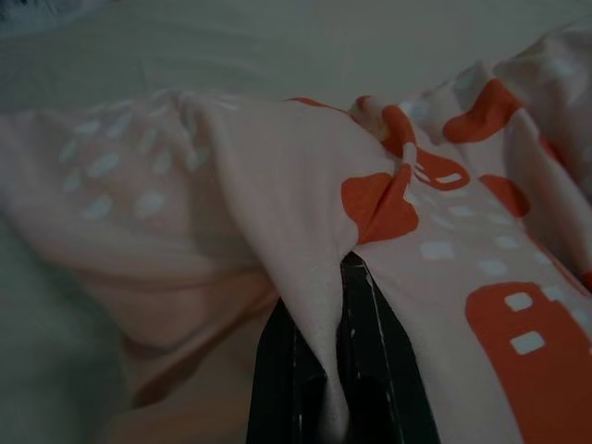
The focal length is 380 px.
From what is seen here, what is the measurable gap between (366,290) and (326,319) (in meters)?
0.014

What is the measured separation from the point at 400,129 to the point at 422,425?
0.142m

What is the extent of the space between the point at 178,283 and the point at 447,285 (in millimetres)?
82

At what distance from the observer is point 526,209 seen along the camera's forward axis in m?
0.185

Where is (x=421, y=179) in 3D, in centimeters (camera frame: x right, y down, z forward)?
(5.4, -1.8, 16.6)

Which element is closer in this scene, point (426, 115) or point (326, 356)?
point (326, 356)

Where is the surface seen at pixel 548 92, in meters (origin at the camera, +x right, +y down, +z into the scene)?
(0.136, -0.071, 0.205)

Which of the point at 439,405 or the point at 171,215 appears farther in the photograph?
the point at 171,215

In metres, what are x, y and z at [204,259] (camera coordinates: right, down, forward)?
(-0.029, 0.012, 0.117)

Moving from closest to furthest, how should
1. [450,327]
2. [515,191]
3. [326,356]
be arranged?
[326,356] < [450,327] < [515,191]

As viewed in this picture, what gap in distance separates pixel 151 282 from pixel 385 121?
12.9cm

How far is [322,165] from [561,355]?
0.278 ft

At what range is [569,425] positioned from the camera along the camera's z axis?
87mm

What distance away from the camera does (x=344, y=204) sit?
11.0 centimetres

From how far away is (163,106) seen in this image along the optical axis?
14.9cm

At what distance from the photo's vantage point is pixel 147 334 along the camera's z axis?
0.426ft

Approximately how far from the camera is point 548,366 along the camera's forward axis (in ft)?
0.319

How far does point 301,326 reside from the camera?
75mm

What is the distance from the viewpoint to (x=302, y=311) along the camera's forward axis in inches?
2.99

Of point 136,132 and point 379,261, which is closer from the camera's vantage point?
point 379,261

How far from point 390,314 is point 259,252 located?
32mm

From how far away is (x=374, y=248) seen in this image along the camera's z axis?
0.113m

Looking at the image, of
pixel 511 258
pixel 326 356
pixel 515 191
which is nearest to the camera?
pixel 326 356
